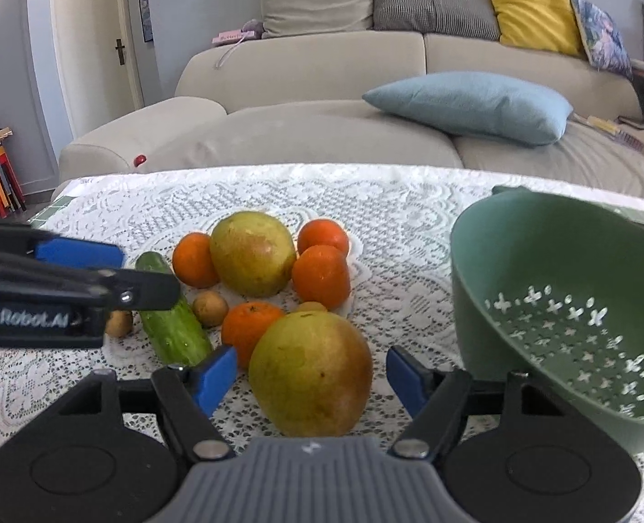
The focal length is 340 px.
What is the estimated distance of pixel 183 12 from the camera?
1.18 meters

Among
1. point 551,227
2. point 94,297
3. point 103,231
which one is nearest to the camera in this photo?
point 94,297

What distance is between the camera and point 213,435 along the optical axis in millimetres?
58

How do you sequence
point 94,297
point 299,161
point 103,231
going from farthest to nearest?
1. point 299,161
2. point 103,231
3. point 94,297

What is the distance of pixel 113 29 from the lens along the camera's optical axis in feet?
6.44

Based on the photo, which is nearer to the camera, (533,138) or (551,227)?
(551,227)

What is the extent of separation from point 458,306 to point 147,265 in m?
0.23

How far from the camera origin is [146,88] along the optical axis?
2.42 meters

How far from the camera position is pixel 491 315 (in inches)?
8.87

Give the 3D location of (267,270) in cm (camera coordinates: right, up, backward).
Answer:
(-3.9, -0.6, -24.0)

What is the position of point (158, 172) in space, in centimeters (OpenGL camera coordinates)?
(-34.4, 19.0, -64.4)

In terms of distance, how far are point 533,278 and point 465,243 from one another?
0.09 metres

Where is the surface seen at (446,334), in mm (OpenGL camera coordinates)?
(86, -50, -222)

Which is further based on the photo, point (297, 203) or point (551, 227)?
point (297, 203)

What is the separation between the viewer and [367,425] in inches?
6.82

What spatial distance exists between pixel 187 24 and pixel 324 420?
1711mm

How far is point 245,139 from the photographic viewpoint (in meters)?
0.68

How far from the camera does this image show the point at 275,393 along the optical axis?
14.3 cm

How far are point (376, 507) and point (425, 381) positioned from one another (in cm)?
6.0

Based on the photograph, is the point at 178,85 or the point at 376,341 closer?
the point at 376,341

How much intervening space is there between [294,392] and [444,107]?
66.9 centimetres

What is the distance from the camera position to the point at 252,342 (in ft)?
0.63

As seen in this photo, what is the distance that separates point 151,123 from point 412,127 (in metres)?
0.74
